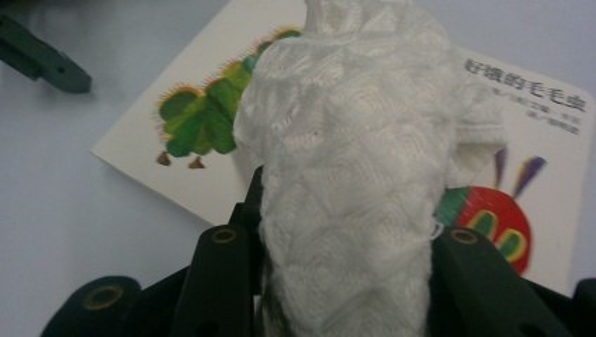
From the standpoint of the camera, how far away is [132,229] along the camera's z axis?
0.127 meters

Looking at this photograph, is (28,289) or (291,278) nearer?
(291,278)

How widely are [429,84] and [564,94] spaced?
106 mm

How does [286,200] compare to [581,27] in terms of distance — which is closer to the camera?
[286,200]

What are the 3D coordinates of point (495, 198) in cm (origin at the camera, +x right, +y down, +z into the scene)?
(7.3, 1.1, 11.2)

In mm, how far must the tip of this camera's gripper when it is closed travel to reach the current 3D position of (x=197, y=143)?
54

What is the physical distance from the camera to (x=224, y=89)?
137 millimetres

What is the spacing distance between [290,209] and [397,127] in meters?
0.028

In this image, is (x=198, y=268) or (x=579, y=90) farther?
(x=579, y=90)

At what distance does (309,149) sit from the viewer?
6.5 cm

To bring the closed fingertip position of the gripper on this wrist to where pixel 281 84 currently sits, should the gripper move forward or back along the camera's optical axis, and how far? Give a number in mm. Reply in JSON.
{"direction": "back", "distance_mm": 37}

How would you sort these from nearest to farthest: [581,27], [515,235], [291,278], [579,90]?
[291,278] → [515,235] → [579,90] → [581,27]

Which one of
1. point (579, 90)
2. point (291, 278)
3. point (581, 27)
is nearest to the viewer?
point (291, 278)

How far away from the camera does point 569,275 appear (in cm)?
11.0

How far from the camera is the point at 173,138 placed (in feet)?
0.416

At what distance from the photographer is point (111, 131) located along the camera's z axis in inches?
5.14

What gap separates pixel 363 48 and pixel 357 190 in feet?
0.116

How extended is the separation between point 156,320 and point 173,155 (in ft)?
0.241

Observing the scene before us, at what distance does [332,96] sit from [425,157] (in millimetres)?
23

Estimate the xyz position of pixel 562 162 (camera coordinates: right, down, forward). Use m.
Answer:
(0.103, -0.002, 0.118)

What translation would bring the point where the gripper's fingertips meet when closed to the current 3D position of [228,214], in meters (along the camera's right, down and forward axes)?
(-0.034, 0.010, 0.000)

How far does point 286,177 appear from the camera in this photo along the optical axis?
2.63 inches

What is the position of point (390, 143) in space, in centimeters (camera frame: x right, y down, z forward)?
(1.9, -0.5, 6.2)

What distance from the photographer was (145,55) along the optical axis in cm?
17.2

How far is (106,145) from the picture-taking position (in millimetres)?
128

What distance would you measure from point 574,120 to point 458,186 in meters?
0.064

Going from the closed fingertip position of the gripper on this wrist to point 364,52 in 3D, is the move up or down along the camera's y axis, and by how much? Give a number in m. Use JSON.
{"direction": "up", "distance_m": 0.034}
